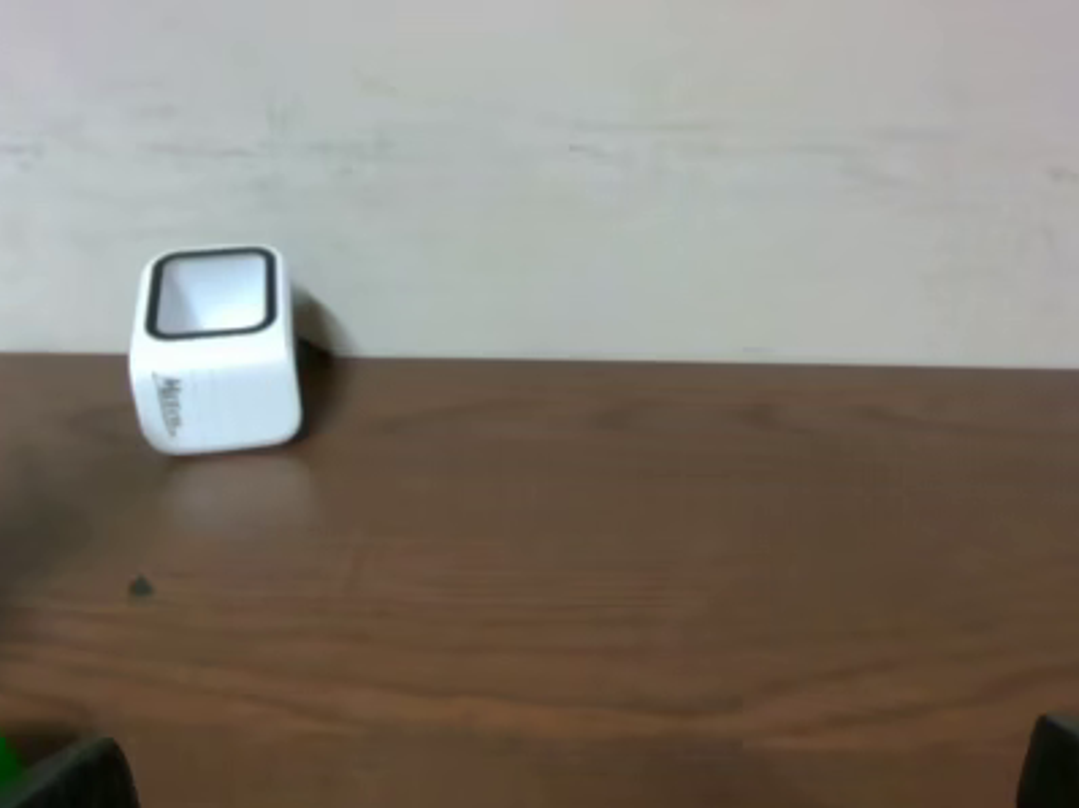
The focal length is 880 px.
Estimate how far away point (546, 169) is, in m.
0.535
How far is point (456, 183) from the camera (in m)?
0.544
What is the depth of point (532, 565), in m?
0.406
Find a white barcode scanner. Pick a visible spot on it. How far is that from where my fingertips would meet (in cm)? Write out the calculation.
Where the fingertips would meet: at (559, 807), depth ≈ 9.5 cm
White barcode scanner: at (210, 342), depth ≈ 47.2 cm
Ahead = object depth - fingertip depth = 47.2 - 9.5 = 37.7 cm
Right of the fingertips ≈ -18.9 cm
Down from the fingertips ≈ -11.1 cm
Distance = √(ahead² + right² + down²) = √(37.7² + (-18.9)² + (-11.1)²) = 43.6 cm
